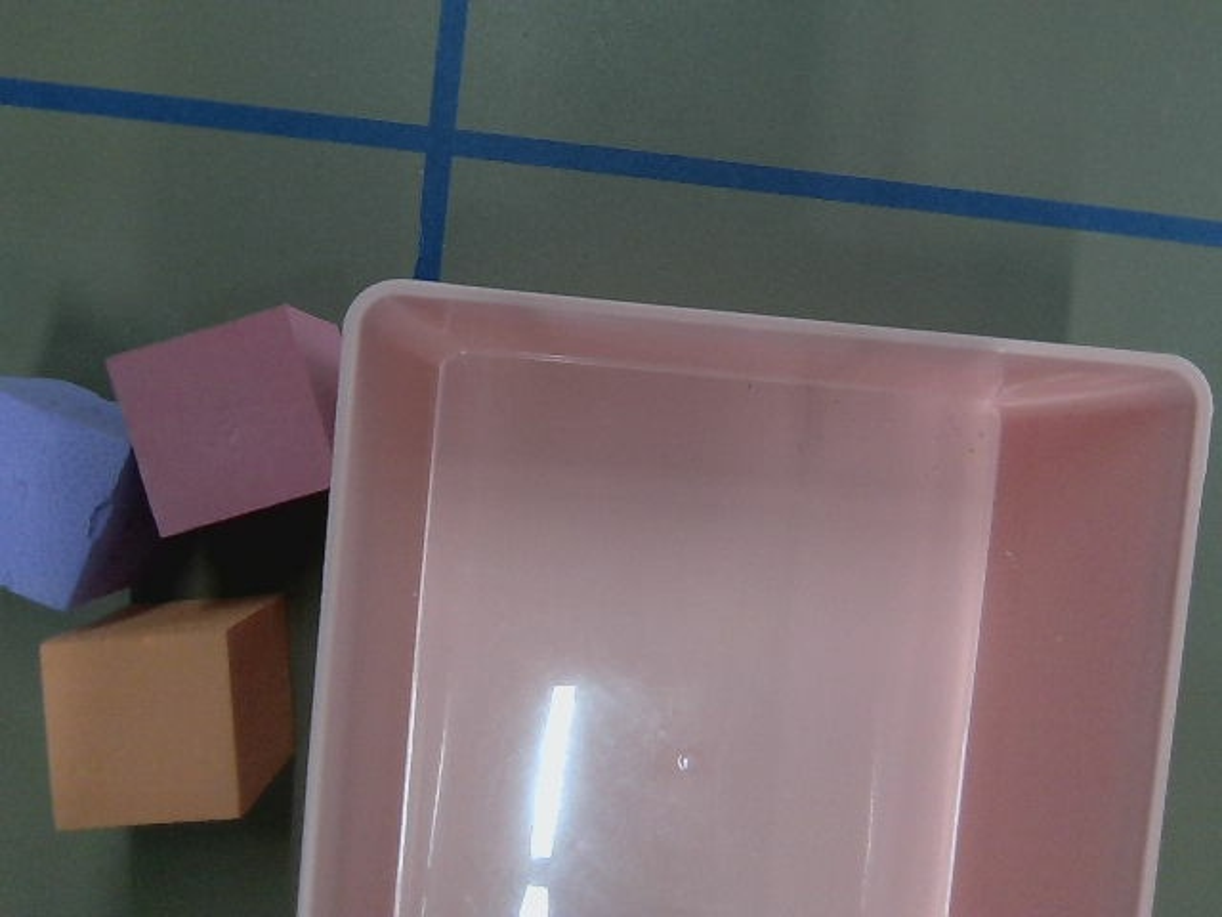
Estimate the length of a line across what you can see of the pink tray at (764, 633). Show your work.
True size: about 25.3 cm
Opposite edges: (324, 596), (1180, 666)
Size in pixels = sqrt((1180 - 324)^2 + (666 - 596)^2) = 859 px
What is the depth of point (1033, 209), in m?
0.35
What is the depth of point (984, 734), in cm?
34.6
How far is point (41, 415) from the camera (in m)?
0.28
